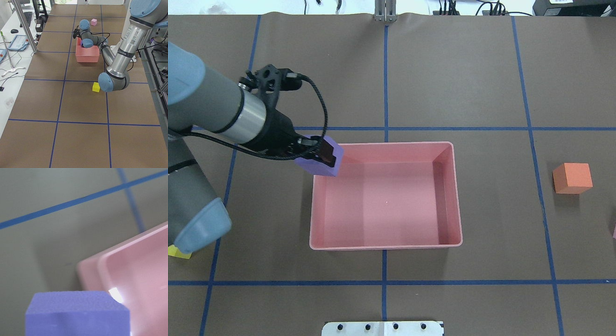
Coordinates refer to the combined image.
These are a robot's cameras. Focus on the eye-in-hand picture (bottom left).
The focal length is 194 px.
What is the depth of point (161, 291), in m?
0.418
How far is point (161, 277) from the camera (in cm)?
42.1
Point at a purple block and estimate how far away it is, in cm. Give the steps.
Location: (77, 314)
Edges: (26, 314), (129, 314)
Span in pixels = 129 - 26 = 103 px
Real span ~ 5.9 cm
Depth = focal length * real span / span in pixels = 194 * 5.9 / 103 = 11.1 cm
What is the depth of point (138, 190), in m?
0.448
